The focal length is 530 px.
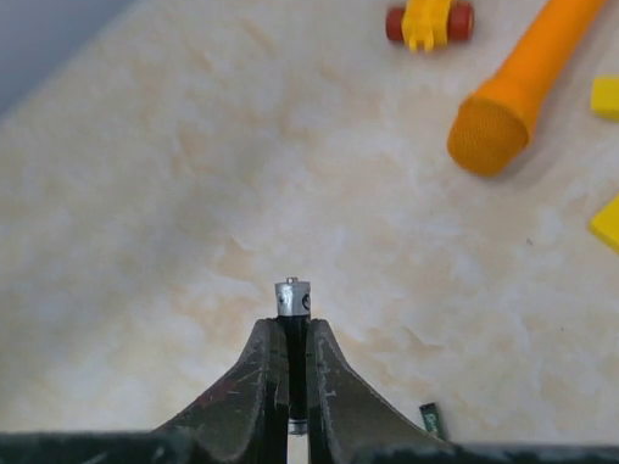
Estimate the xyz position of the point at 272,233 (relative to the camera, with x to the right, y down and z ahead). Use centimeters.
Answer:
(-2.7, 0.1, 38.9)

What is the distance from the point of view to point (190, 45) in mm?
502

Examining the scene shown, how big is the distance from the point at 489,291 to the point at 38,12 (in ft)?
1.77

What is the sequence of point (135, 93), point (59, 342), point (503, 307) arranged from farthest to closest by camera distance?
point (135, 93) > point (59, 342) > point (503, 307)

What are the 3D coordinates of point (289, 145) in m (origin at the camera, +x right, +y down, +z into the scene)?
(-0.016, -0.067, 0.416)

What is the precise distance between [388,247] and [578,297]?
11.9 centimetres

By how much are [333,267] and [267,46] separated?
0.723 ft

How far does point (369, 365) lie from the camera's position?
1.069 ft

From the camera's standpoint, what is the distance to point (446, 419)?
11.74 inches

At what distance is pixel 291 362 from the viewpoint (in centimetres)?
12.1

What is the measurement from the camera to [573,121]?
34.7cm

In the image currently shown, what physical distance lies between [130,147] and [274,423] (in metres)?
0.44

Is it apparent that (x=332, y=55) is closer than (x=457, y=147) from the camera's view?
No

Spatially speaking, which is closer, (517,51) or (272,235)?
(517,51)

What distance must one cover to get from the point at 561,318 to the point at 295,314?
22.2 cm

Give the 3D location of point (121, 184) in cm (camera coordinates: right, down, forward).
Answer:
(-16.3, -4.1, 46.0)

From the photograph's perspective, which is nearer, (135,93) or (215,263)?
(215,263)

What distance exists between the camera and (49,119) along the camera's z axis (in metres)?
0.53

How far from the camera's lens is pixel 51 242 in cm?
46.0

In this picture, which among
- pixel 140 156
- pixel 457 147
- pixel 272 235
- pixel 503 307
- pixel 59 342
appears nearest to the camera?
pixel 503 307

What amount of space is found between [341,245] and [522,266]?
11.7 cm

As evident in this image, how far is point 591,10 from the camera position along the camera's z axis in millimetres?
347

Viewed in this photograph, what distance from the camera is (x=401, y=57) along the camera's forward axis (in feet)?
1.36
